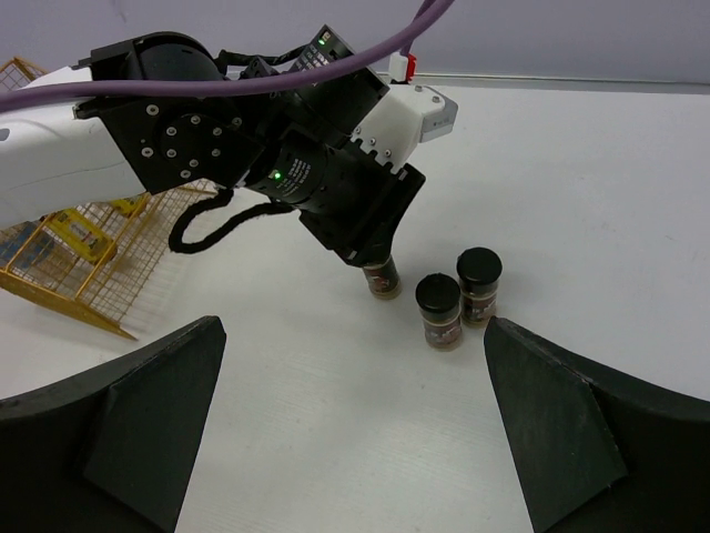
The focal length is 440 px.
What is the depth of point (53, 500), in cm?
6.9
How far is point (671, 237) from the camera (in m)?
0.48
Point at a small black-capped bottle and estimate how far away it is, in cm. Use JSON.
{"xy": [437, 291], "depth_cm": 39.7}
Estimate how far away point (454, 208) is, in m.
0.57
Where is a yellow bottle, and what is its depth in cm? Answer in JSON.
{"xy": [84, 238], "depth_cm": 57.5}
